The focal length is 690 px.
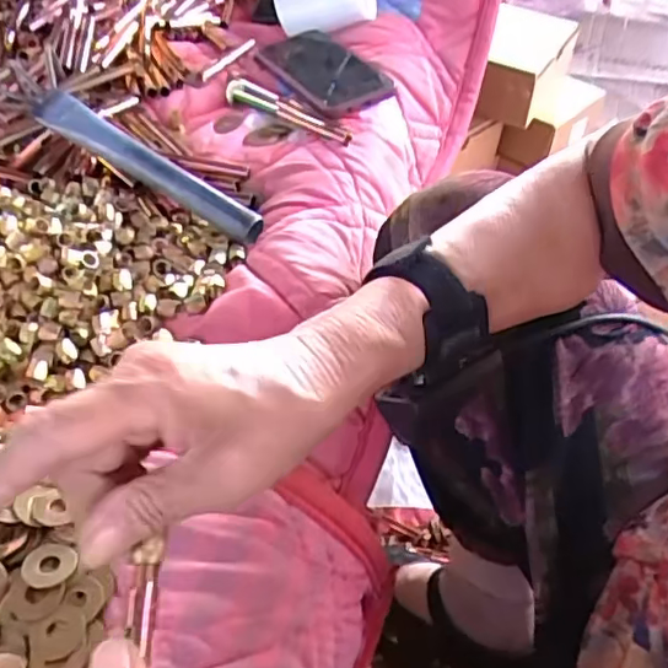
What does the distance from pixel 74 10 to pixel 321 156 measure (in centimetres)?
31.8

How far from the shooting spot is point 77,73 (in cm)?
63.9

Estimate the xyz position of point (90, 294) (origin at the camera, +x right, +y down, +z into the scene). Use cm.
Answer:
(-16.5, -2.7, 46.7)

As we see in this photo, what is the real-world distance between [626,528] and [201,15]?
667 mm

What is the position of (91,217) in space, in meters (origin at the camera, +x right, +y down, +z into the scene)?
(-0.179, -0.085, 0.508)

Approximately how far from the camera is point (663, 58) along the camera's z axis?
5.019 ft

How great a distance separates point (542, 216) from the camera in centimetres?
34.7

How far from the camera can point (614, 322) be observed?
420 millimetres

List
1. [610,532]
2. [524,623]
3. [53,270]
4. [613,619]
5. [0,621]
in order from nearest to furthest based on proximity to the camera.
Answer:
[0,621]
[613,619]
[610,532]
[53,270]
[524,623]

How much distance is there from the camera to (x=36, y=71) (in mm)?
618

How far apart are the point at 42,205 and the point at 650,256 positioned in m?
0.418

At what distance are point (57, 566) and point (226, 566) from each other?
82mm

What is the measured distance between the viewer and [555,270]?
35.0 centimetres

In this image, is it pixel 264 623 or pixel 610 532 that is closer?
pixel 264 623

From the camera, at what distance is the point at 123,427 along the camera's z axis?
241 millimetres

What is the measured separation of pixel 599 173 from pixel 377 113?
296 mm

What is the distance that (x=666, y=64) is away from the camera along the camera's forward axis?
151.7cm

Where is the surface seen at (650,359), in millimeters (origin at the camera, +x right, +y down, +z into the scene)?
(196, 16, 426)

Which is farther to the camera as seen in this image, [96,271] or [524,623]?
[524,623]

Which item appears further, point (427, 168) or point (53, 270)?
point (427, 168)

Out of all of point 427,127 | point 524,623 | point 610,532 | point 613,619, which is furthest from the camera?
point 427,127

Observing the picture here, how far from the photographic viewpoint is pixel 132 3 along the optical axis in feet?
2.316

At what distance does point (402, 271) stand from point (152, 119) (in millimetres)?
396
